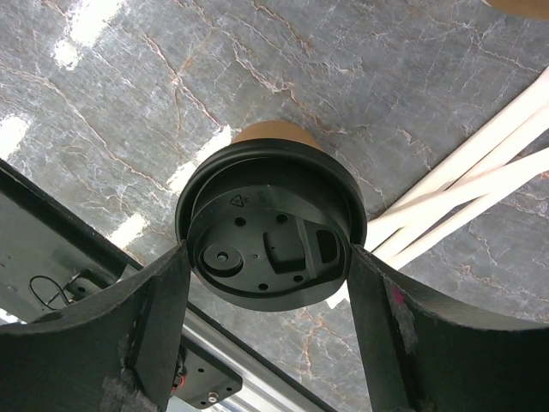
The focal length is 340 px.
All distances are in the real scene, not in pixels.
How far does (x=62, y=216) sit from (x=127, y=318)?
232mm

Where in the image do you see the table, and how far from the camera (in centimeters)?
[81,26], 19.8 centimeters

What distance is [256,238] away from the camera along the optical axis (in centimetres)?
14.0

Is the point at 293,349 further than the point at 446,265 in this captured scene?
Yes

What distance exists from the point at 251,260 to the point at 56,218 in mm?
208

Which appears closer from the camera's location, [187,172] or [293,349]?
[187,172]

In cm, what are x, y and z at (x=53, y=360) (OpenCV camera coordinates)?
(-3.7, 2.6, 5.6)

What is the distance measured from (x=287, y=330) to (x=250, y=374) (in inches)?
3.06

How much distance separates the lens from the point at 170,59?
0.674 ft

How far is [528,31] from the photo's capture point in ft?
0.631

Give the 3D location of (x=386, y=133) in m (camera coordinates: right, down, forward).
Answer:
(0.076, -0.049, 0.224)

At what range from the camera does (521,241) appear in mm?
263

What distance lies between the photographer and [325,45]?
0.653ft

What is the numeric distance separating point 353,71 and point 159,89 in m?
0.123

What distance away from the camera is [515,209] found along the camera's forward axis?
0.249 m

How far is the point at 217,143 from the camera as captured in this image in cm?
23.1

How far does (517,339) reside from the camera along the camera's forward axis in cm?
4.6

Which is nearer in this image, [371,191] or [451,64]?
[451,64]
